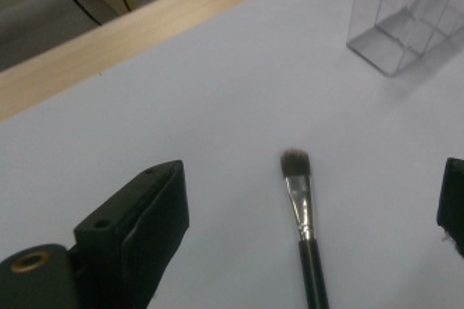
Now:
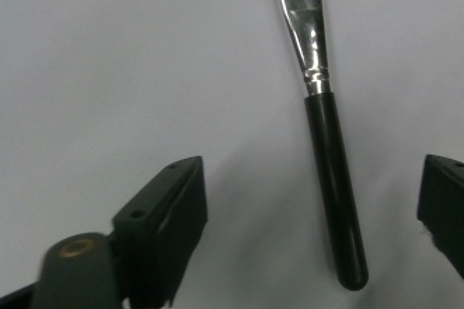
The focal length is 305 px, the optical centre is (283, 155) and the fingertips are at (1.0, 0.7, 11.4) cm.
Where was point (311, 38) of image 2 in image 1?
[304, 206]
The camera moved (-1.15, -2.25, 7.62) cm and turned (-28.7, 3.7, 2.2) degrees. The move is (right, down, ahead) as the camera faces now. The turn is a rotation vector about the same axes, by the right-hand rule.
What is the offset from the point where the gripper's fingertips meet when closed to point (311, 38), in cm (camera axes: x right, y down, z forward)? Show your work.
Match in image 1: (304, 206)
Lens distortion: small
With the camera's turn undone = (304, 206) rotated by (28.7, -3.7, -2.2) degrees = (283, 48)
Parallax in x = 283 - 311 = -28 px
Pixels from centre = 283 - 283 = 0 px
Depth = (focal length * move right - pixels from centre * move ahead) / parallax = (305 * (-1.15) - 0 * 7.62) / (-28) = (-350.75 - 0) / (-28) = -350.75 / (-28) = 12.5 cm
Right of the camera = (x - centre x) * depth / focal length = (311 - 283) * 12.5 / 305 = 1.1 cm
Down from the camera = (y - centre y) * depth / focal length = (38 - 155) * 12.5 / 305 = -4.8 cm
Offset = (right, down, depth) - fingertips = (1.1, -4.8, 12.5) - (1.0, 0.7, 11.4) = (0.1, -5.5, 1.1) cm
Between the fingers? no
